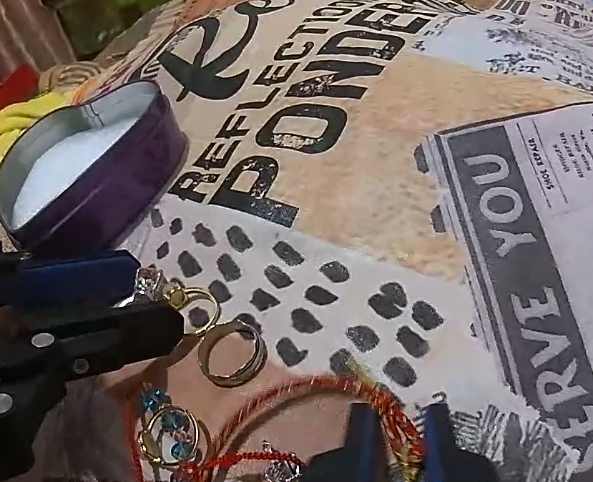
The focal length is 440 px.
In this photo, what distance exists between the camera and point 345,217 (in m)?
0.16

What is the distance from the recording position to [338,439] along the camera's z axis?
114mm

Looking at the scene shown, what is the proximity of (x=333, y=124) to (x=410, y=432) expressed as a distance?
0.13 meters

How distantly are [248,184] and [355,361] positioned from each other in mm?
90

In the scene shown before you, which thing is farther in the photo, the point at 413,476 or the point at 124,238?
the point at 124,238

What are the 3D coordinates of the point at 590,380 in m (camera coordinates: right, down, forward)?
(0.086, 0.040, 0.104)

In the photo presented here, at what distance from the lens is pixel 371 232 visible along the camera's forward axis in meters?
0.16

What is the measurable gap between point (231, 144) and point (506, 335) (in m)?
0.14

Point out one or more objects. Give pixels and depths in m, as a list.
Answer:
- blue-stone charm (169, 435): 0.124 m

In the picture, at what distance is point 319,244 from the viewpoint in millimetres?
159

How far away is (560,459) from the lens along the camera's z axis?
0.302 ft

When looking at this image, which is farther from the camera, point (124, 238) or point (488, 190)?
point (124, 238)

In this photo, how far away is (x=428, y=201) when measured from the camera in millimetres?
156

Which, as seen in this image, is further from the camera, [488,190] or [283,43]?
[283,43]

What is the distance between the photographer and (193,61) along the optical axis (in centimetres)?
26.0

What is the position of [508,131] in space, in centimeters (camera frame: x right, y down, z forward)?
(8.1, -4.6, 15.8)

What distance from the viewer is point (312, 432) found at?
117 millimetres

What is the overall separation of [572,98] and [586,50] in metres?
0.16
